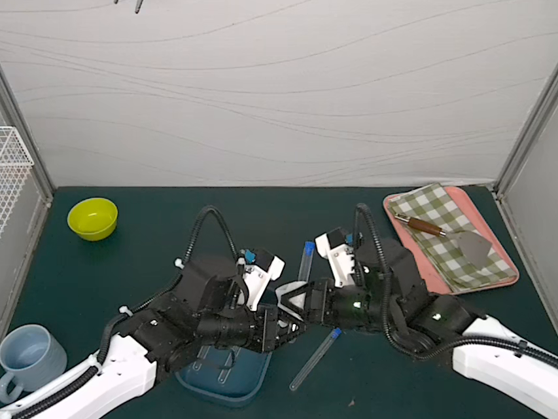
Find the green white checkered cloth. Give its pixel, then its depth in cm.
(432, 204), 119.4 cm
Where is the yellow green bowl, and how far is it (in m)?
(93, 219), 1.139 m
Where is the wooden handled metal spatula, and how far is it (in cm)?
(472, 246), 110.3 cm
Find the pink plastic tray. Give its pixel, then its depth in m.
(460, 200), 1.209 m
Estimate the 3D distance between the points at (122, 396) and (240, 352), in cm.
43.2
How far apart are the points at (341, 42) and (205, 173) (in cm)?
46.1
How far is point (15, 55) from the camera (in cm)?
97.8
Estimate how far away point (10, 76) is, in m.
1.019
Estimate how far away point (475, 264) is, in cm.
107.7
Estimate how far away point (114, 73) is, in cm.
102.4
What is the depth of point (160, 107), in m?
1.085
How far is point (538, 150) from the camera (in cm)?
114.0
